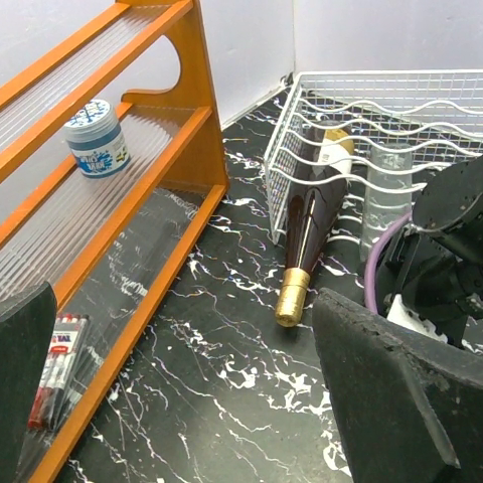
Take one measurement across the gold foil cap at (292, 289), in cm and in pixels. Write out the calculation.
Physical span ≈ 6.8 cm
Endpoints: (284, 326), (298, 268)
Span in the image = √((298 − 284)² + (326 − 268)²) = 60 px
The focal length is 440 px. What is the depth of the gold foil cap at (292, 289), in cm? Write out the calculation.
Distance from the camera = focal length × physical span / span in the image = 440 × 6.8 / 60 = 49.9 cm
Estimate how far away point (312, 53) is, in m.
0.869
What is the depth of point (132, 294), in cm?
58.6
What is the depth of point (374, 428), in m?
0.100
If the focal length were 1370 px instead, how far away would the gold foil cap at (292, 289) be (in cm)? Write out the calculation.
Distance from the camera = focal length × physical span / span in the image = 1370 × 6.8 / 60 = 155.3 cm
